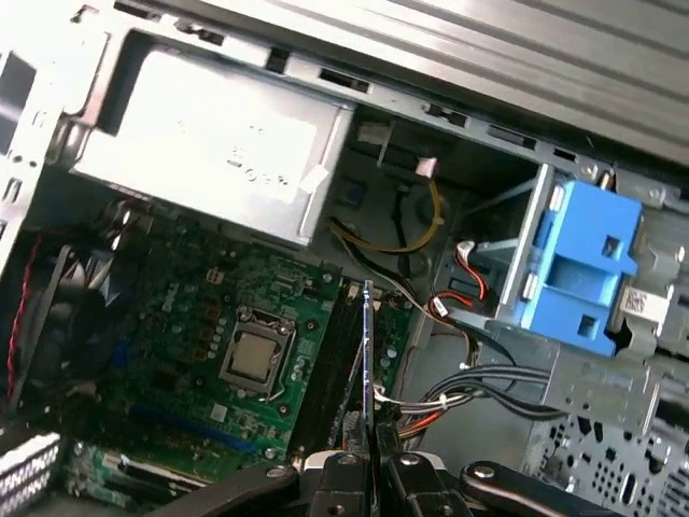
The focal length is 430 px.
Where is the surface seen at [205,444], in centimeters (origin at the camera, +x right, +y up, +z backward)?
(-10.9, -14.2, -33.5)

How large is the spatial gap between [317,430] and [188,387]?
4.51 inches

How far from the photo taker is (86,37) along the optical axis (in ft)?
0.700

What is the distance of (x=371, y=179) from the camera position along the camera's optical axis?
38.0 cm

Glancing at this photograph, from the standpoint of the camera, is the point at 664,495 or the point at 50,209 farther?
the point at 664,495

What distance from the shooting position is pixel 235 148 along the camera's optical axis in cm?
22.5

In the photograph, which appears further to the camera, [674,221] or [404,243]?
[404,243]

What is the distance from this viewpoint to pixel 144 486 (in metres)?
0.355

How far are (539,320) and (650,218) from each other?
85mm

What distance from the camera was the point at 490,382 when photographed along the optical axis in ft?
1.025

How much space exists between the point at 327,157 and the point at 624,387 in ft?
0.651

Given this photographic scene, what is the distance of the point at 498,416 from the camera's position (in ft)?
1.274

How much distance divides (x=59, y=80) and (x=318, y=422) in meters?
0.294

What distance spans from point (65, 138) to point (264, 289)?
187 millimetres

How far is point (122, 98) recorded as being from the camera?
8.81 inches

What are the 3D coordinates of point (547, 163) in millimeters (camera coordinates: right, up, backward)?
(107, 53, -221)

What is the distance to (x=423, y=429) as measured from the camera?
1.042ft

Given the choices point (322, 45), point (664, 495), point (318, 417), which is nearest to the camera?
point (322, 45)

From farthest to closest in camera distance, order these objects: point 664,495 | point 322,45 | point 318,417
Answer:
point 318,417, point 664,495, point 322,45

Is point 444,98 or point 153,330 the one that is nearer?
point 444,98

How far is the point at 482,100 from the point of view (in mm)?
215

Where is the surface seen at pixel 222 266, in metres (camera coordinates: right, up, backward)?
(-0.103, -0.002, -0.365)

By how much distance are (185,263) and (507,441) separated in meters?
0.329
